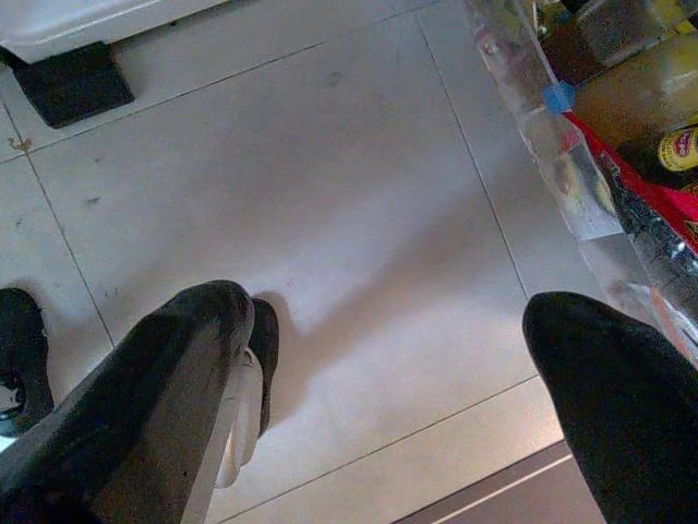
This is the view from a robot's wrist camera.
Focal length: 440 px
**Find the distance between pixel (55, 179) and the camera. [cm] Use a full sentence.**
From the viewpoint of this photo, pixel (55, 179) is 59.5 centimetres away.

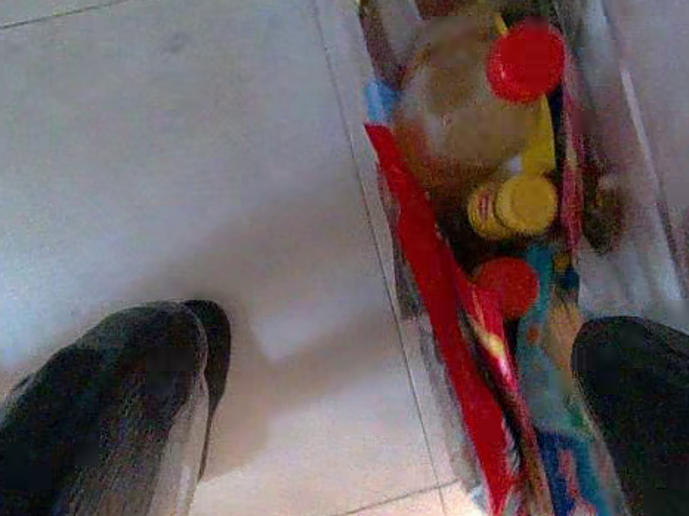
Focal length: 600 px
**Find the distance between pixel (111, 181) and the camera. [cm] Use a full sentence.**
From the viewpoint of this photo, pixel (111, 181) is 60.2 centimetres away.

